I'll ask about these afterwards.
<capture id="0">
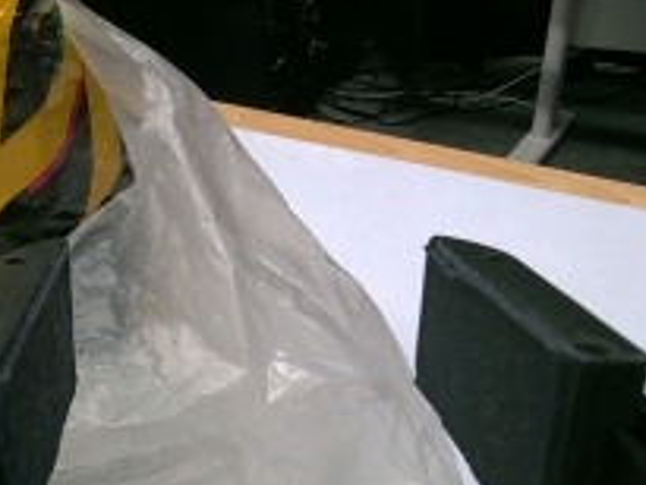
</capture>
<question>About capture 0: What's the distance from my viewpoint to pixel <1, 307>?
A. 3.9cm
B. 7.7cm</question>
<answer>B</answer>
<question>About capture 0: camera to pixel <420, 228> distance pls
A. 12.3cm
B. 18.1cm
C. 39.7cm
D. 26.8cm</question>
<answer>C</answer>
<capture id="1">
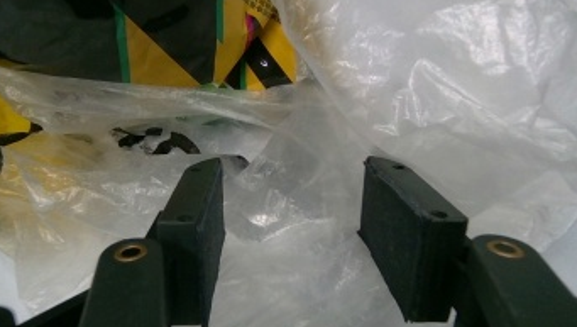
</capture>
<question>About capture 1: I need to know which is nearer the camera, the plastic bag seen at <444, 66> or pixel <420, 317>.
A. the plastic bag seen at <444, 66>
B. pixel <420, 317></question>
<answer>B</answer>
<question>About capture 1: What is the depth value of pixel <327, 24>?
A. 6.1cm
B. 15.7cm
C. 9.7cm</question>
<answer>B</answer>
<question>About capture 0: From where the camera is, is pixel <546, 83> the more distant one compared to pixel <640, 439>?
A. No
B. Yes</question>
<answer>B</answer>
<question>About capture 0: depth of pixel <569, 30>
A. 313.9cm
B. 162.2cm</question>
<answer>B</answer>
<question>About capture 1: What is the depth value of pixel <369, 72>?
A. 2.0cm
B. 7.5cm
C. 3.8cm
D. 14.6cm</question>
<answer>D</answer>
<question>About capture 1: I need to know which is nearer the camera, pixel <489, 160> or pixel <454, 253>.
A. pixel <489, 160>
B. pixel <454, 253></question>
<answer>B</answer>
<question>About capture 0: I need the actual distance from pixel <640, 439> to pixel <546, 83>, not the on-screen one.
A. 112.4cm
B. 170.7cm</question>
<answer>B</answer>
